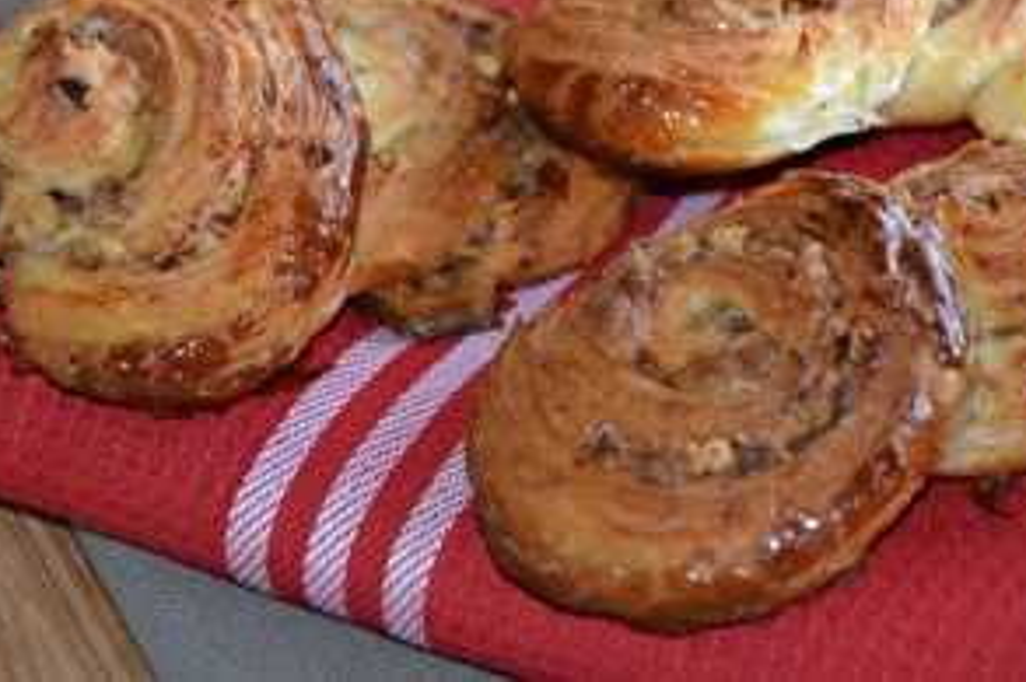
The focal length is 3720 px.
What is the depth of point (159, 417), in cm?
56.3
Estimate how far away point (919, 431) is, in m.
0.513
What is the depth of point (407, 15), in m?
0.588
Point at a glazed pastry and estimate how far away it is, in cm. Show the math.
Pixel: (723, 410)
Endpoints: (498, 564), (940, 257)
Apparent size = √((940 - 498)² + (564 - 257)²) = 538 px
Real size ≈ 7.5 cm
Depth = focal length × real size / apparent size = 3720 × 7.5 / 538 = 51.9 cm
